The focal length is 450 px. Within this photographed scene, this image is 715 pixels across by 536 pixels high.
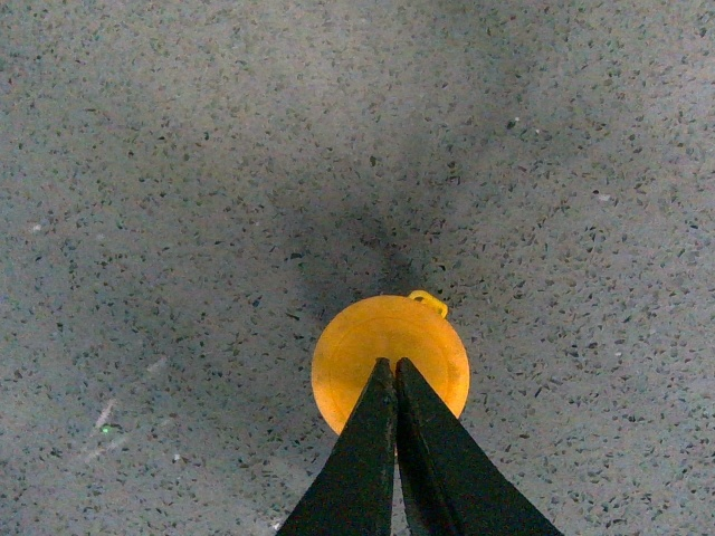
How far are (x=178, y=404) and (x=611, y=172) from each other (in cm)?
17.8

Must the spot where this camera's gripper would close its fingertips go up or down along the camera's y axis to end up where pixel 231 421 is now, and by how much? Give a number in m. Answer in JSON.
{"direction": "down", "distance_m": 0.031}

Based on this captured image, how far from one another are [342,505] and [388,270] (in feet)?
0.35

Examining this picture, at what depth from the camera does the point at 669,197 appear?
0.509 ft

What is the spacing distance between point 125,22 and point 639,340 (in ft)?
0.73

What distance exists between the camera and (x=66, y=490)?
0.533 ft

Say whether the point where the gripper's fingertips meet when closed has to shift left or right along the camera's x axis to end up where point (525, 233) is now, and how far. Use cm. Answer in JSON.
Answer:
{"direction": "right", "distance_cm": 5.2}

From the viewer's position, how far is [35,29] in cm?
17.4

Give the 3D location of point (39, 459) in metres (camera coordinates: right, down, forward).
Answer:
(-0.118, 0.069, 0.164)

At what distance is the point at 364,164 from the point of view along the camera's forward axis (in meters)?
0.16

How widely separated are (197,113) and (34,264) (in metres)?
0.09

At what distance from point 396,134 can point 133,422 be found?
14.4 centimetres

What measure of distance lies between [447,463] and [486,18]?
15.6 centimetres

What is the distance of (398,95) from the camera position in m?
0.16

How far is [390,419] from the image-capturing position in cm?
7.7

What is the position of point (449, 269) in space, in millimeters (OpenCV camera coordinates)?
(33, -1, 158)

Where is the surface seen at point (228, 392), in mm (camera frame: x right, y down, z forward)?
(-47, 43, 161)

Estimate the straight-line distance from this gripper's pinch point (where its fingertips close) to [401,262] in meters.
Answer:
0.07

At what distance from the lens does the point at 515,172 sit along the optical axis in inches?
6.28

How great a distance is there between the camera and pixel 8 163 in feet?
0.56

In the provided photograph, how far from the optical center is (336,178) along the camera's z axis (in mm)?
164

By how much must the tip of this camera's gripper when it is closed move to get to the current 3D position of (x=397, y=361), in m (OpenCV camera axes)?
(0.001, -0.003, -0.002)
